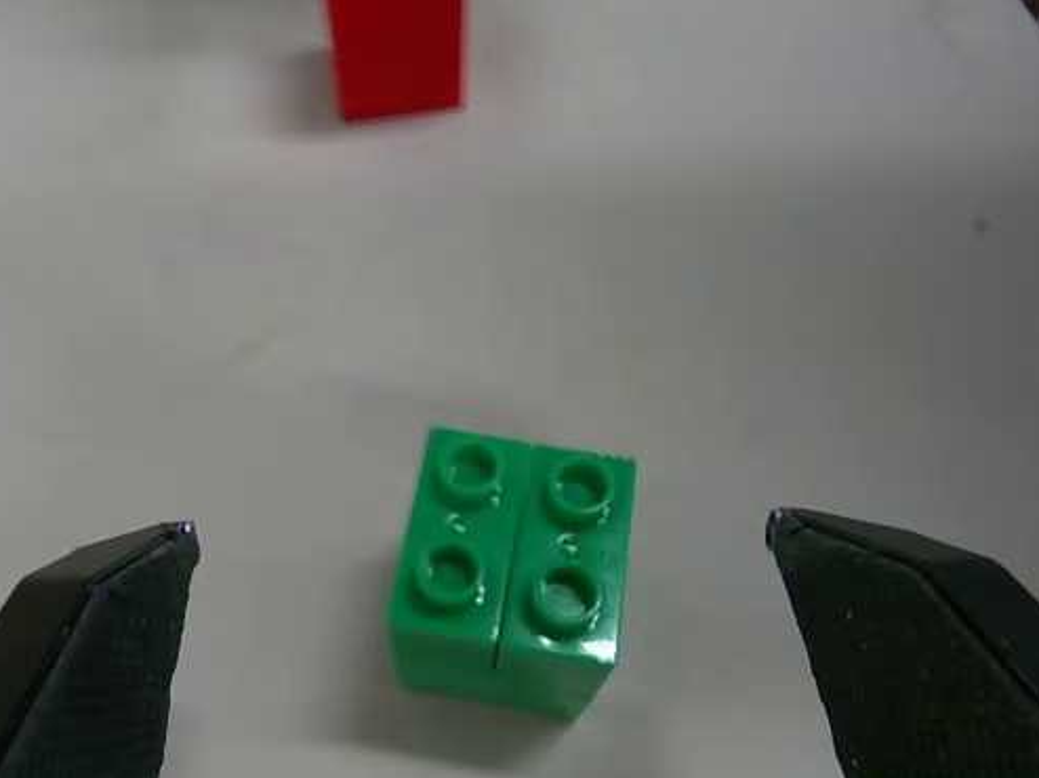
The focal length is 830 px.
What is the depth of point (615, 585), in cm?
11.5
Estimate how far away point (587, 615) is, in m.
0.111
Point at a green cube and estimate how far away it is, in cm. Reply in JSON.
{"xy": [512, 564], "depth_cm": 11.8}
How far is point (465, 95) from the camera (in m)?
0.196
